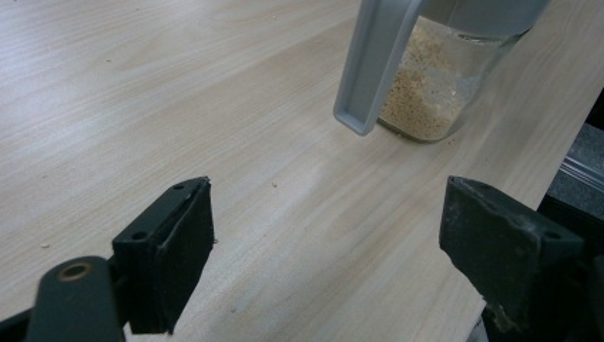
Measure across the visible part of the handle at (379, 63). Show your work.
Physical span ≈ 2.2 cm
Edge pixels: (348, 53), (396, 69)
Span in pixels = √((396 − 348)² + (69 − 53)²) = 51 px
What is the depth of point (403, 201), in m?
0.158
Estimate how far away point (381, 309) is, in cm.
12.5
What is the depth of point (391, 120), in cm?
18.1
